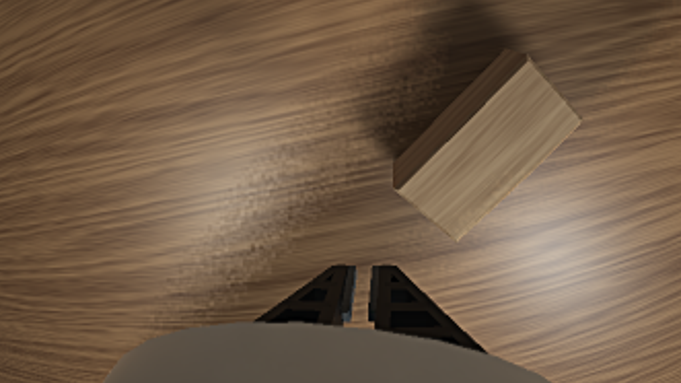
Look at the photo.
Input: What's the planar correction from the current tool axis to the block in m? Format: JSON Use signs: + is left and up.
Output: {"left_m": -0.041, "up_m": 0.026}
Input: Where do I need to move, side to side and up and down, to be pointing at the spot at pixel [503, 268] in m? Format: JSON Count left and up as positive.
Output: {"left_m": -0.062, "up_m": -0.047}
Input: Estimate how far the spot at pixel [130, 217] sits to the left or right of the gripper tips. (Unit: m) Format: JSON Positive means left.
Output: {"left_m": 0.130}
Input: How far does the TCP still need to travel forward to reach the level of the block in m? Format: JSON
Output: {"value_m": 0.039}
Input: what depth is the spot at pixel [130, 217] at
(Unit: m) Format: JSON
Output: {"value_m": 0.192}
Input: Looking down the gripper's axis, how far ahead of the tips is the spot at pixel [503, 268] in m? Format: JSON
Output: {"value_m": 0.070}
